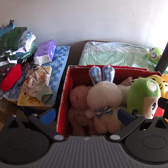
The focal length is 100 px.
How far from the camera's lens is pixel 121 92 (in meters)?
0.200

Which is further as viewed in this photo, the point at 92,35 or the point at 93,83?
the point at 92,35

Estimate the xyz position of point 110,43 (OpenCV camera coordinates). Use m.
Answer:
(0.163, -0.250, 0.542)

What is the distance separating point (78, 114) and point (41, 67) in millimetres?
326

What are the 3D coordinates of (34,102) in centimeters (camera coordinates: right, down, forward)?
(-19.5, 7.4, 34.1)

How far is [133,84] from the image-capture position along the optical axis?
0.566ft

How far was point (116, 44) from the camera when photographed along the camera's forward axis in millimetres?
539

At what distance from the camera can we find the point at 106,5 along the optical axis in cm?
39.2

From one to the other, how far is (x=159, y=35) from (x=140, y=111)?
2.091 feet

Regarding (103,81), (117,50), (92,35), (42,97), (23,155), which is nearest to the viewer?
(23,155)

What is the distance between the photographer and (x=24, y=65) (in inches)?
17.90

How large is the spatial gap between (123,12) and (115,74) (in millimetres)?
432

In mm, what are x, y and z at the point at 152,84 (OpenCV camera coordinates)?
(131, 0, 150)

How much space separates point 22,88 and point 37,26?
0.459m

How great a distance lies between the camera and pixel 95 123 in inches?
8.31

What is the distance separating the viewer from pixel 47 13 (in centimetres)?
45.8

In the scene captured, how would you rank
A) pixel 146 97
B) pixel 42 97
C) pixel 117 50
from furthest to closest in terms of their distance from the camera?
1. pixel 117 50
2. pixel 42 97
3. pixel 146 97

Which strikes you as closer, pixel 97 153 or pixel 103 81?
pixel 97 153

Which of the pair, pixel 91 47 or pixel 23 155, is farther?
pixel 91 47

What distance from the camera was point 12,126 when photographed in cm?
6.7

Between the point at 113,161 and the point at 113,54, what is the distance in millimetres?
514

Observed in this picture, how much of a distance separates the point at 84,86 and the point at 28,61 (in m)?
0.456

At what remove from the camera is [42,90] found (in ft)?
1.122
